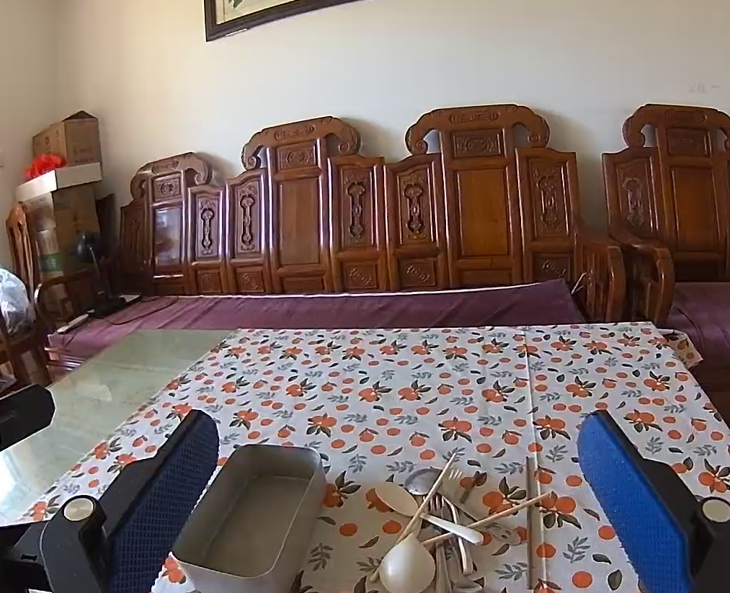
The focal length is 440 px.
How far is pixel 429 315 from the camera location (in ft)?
4.40

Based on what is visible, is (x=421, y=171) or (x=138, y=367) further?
(x=421, y=171)

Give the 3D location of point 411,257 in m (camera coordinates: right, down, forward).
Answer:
(0.171, -0.143, 1.618)

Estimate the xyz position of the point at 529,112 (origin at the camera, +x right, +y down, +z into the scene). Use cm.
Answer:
(57.7, -65.9, 141.1)

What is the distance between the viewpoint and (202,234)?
190.9cm

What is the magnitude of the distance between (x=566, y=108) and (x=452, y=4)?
0.59 meters

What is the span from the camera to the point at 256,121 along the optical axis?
177.4 centimetres

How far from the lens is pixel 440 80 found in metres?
1.51

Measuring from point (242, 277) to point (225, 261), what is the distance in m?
0.11

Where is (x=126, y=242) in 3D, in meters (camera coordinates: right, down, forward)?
(-1.254, -0.278, 2.077)

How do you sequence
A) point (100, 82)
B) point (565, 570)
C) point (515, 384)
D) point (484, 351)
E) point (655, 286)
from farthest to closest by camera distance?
1. point (100, 82)
2. point (655, 286)
3. point (484, 351)
4. point (515, 384)
5. point (565, 570)

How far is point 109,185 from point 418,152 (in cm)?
171.4

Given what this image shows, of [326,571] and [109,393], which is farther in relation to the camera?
[109,393]

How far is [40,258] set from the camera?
5.966 ft

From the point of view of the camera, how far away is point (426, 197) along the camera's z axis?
5.194 ft

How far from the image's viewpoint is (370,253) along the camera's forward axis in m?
1.66

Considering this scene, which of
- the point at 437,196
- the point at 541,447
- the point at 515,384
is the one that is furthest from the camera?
the point at 437,196

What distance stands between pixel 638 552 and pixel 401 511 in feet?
1.45

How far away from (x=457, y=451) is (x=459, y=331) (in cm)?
40.3

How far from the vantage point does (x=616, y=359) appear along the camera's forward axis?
0.72 metres

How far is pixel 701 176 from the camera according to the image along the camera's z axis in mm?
1237

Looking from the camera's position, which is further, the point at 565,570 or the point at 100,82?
the point at 100,82

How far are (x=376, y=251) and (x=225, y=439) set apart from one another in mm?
1108
